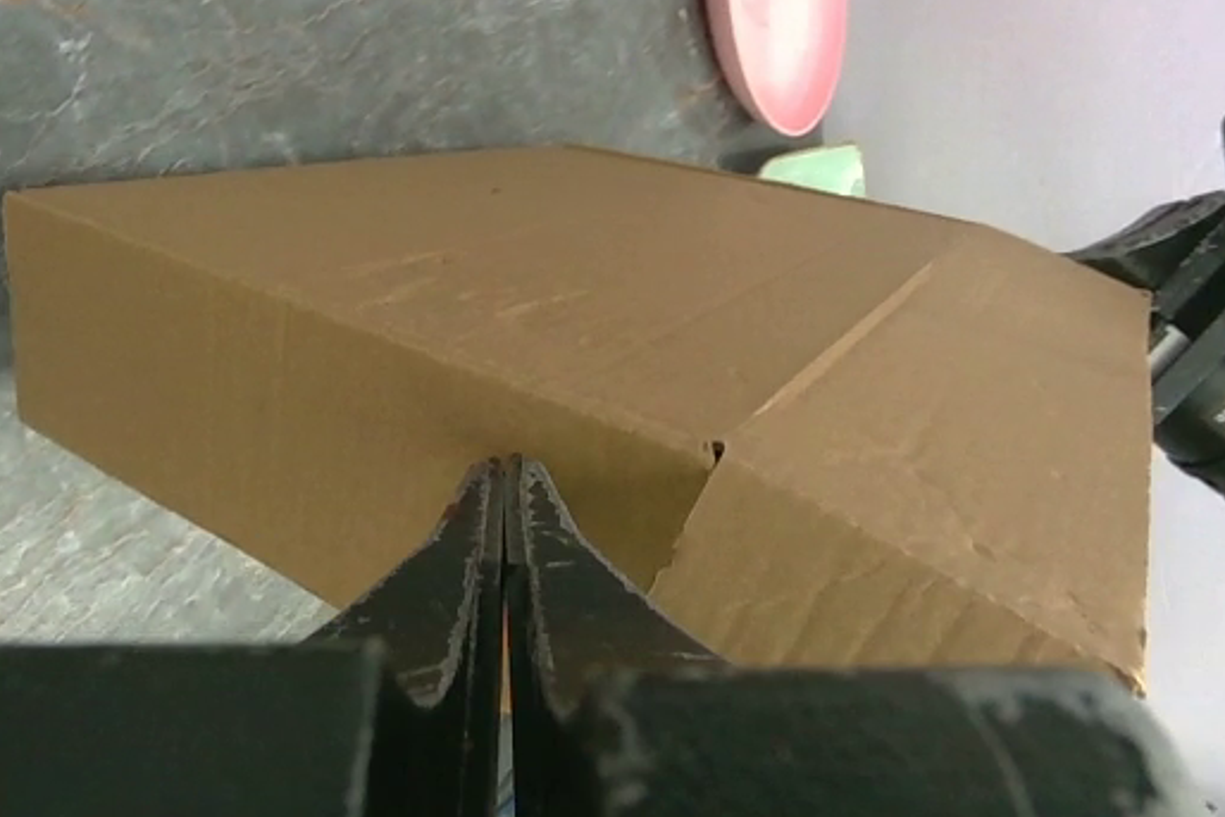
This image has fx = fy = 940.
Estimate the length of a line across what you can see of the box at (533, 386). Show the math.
Physical size ≈ 25.1 cm
Edges: (11, 311), (1146, 476)
Size in the image = √((1146 - 11)² + (476 - 311)²) = 1147 px
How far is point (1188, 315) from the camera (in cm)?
32.6
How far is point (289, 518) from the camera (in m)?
0.19
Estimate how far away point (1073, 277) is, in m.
0.30
